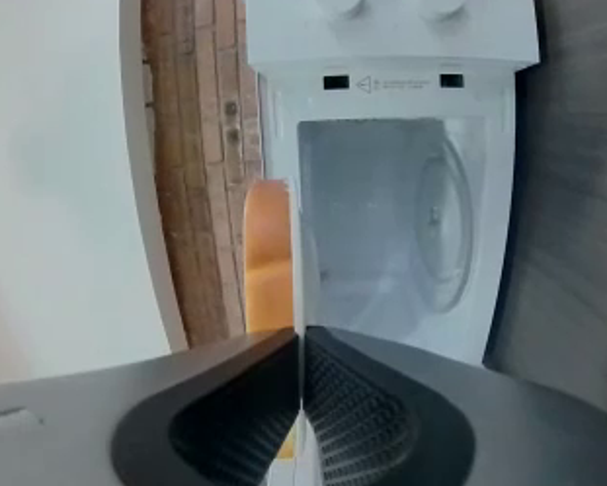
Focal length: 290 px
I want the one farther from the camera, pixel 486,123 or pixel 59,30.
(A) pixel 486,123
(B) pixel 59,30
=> (B)
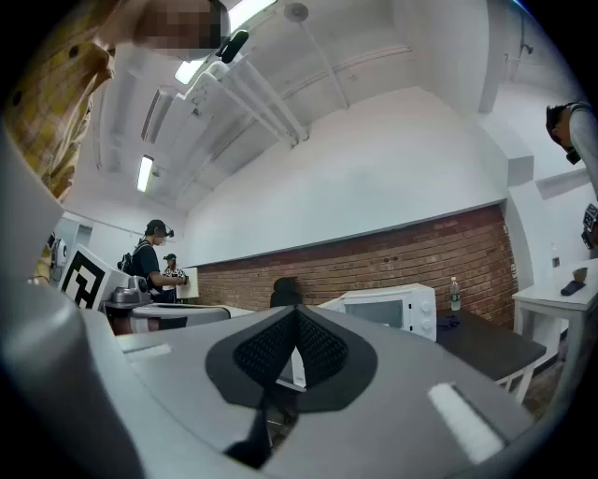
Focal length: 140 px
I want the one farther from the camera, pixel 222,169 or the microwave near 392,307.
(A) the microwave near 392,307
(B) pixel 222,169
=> (B)
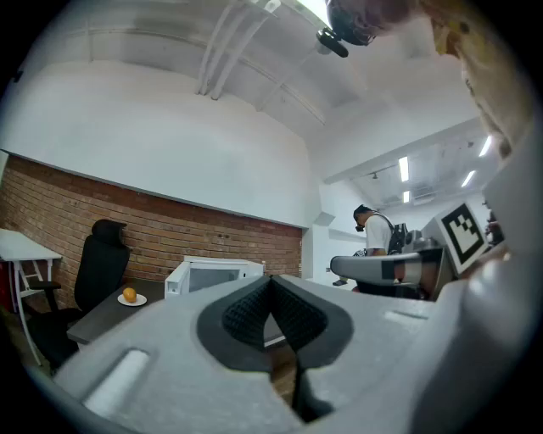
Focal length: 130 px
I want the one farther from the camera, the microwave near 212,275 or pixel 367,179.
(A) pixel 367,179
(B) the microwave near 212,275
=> (A)
